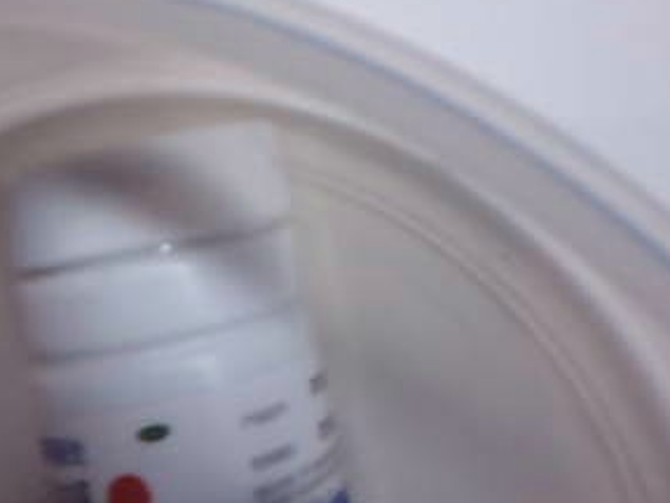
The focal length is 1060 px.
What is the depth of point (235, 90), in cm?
14.0
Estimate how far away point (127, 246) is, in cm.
10.3
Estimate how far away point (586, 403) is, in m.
0.13
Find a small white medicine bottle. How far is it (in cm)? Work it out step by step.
Position in the image: (165, 403)
Edge pixels: (43, 429), (325, 384)
Size in pixels = √((325 − 43)² + (429 − 384)²) = 286 px
Real size ≈ 2.9 cm
Distance = focal length × real size ÷ size in pixels = 1060 × 2.9 ÷ 286 = 10.7 cm
